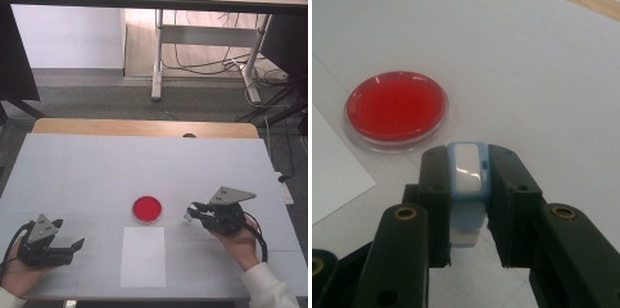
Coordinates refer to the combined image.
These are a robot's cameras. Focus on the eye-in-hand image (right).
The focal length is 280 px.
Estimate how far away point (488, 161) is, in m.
0.095
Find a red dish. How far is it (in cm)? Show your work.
Position in the image: (397, 109)
Opposite edges: (345, 111), (447, 111)
Apparent span = 447 - 345 = 102 px
True span: about 7.6 cm
Distance = focal length * true span / apparent span = 280 * 7.6 / 102 = 20.9 cm
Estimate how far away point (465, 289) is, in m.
0.147
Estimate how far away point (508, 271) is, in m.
0.152
